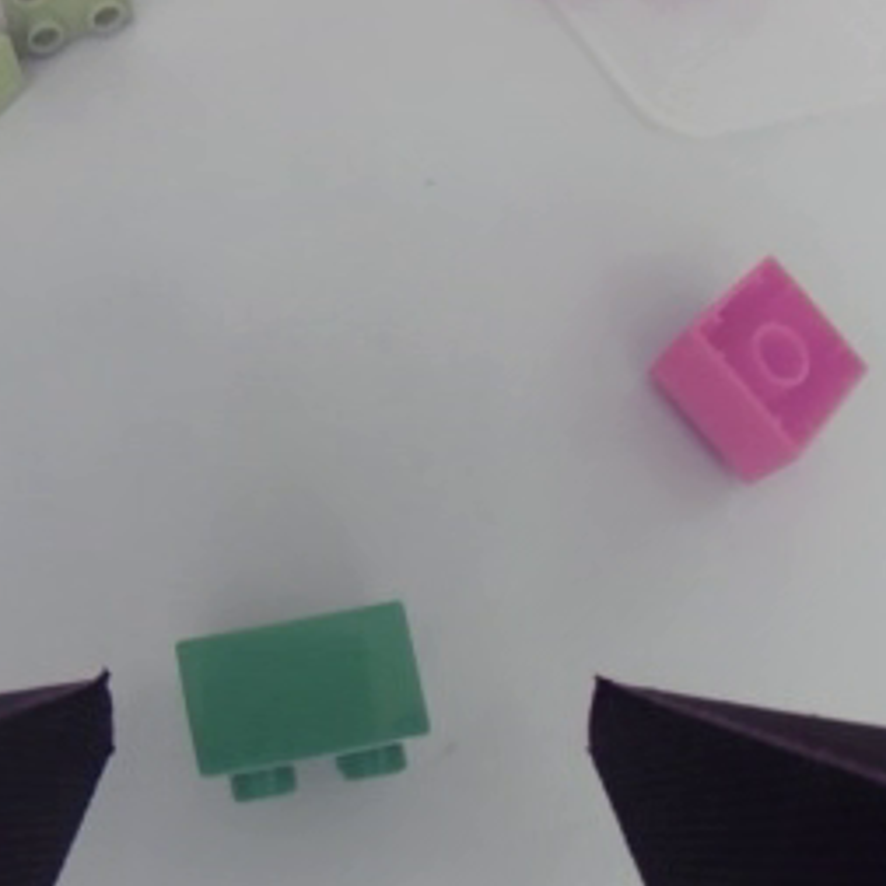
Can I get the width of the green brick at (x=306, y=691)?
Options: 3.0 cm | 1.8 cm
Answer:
1.8 cm
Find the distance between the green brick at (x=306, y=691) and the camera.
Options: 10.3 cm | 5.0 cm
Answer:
10.3 cm
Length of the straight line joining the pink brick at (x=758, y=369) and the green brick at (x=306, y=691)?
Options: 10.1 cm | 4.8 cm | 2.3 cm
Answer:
10.1 cm
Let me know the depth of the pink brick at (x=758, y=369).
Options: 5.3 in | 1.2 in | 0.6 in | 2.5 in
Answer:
5.3 in
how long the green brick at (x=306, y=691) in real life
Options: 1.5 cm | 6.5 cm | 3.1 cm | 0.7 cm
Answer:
3.1 cm
